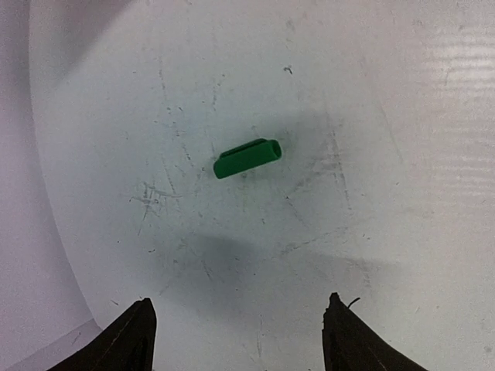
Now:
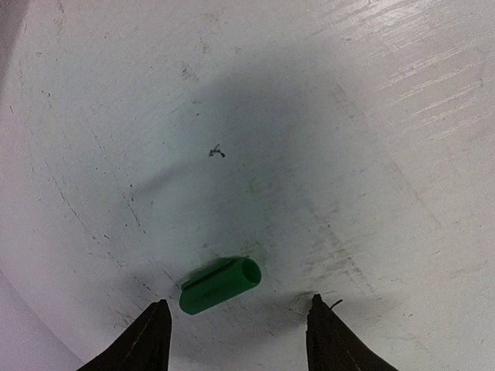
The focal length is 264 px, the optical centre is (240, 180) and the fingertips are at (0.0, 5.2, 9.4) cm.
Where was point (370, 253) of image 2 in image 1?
[354, 164]
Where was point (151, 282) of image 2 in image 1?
[195, 151]
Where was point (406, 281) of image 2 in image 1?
[372, 200]
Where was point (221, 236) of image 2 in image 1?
[266, 123]
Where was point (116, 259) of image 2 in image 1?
[177, 128]
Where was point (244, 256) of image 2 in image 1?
[275, 140]
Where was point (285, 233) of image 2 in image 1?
[306, 131]
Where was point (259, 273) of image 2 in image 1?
[280, 153]
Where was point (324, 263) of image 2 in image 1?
[323, 161]
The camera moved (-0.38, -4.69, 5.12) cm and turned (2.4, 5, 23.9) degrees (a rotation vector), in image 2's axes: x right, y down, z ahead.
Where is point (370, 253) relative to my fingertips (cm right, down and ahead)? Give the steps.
Match in image 1: (354, 164)
Lens distortion: too large to triangulate
Estimated depth ≈ 7.7 cm
Right of the camera ≈ 4.3 cm
Down from the camera ≈ 2.4 cm
Offset = (right, down, depth) − fingertips = (4.3, 2.4, 7.7) − (0.0, 5.2, 9.4) = (4.3, -2.8, -1.7) cm
Would the fingertips close on that exact spot? no
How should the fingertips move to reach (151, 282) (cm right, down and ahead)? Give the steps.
Match in image 1: (195, 151)
Lens distortion: too large to triangulate
Estimated depth ≈ 12.3 cm
Right of the camera ≈ -4.6 cm
Down from the camera ≈ 5.2 cm
Offset = (right, down, depth) − fingertips = (-4.6, 5.2, 12.3) − (0.0, 5.2, 9.4) = (-4.6, 0.0, 2.9) cm
Would the fingertips close on that exact spot? no
